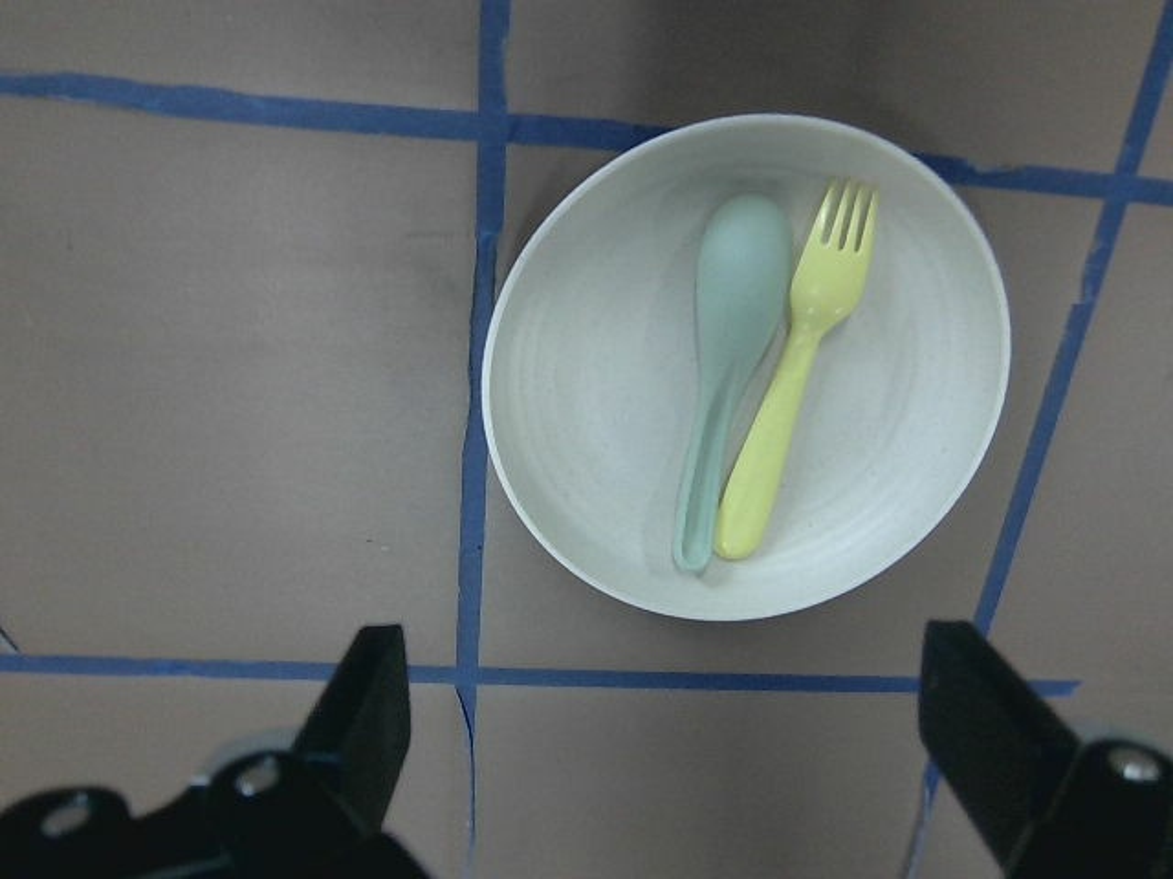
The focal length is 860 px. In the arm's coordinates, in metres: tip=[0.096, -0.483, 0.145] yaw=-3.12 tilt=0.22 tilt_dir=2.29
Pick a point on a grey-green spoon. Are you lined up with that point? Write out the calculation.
Grey-green spoon: at (743, 264)
Going straight down, the gripper lands at: (572, 361)
Error right in the image ≈ 0.063 m
Error up in the image ≈ 0.038 m
Image right, in the arm's axes = (cos(yaw), sin(yaw)) = (cos(-3.12), sin(-3.12)) = (-1.000, -0.022)
Image up, in the arm's axes = (-sin(yaw), cos(yaw)) = (0.022, -1.000)
Move = error right × image right + error up × image up = 0.063 × (-1.000, -0.022) + 0.038 × (0.022, -1.000) = (-0.062, -0.039) m
New position = tip + move = (0.096, -0.483) + (-0.062, -0.039) = (0.034, -0.522) m
Length of the move = √((-0.062)² + (-0.039)²) = 0.073 m
Lined up (within 0.02 m)? 0.073 ≥ 0.02, so no
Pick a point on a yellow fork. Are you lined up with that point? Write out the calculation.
Yellow fork: at (836, 255)
Going straight down, the gripper lands at: (572, 361)
Error right in the image ≈ 0.096 m
Error up in the image ≈ 0.041 m
Image right, in the arm's axes = (cos(yaw), sin(yaw)) = (cos(-3.12), sin(-3.12)) = (-1.000, -0.022)
Image up, in the arm's axes = (-sin(yaw), cos(yaw)) = (0.022, -1.000)
Move = error right × image right + error up × image up = 0.096 × (-1.000, -0.022) + 0.041 × (0.022, -1.000) = (-0.095, -0.043) m
New position = tip + move = (0.096, -0.483) + (-0.095, -0.043) = (0.001, -0.526) m
Length of the move = √((-0.095)² + (-0.043)²) = 0.104 m
Lined up (within 0.02 m)? 0.104 ≥ 0.02, so no
